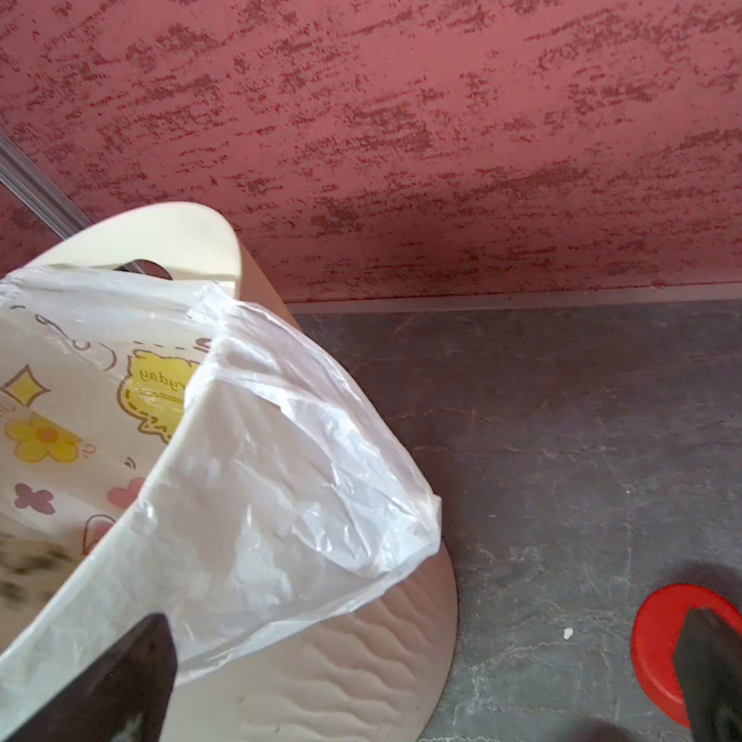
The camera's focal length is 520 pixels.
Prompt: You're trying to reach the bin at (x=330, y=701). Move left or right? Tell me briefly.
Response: Left, no doubt.

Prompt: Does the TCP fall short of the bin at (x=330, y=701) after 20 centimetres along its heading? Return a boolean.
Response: false

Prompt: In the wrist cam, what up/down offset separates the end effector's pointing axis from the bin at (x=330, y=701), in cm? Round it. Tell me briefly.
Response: About 16 centimetres down.

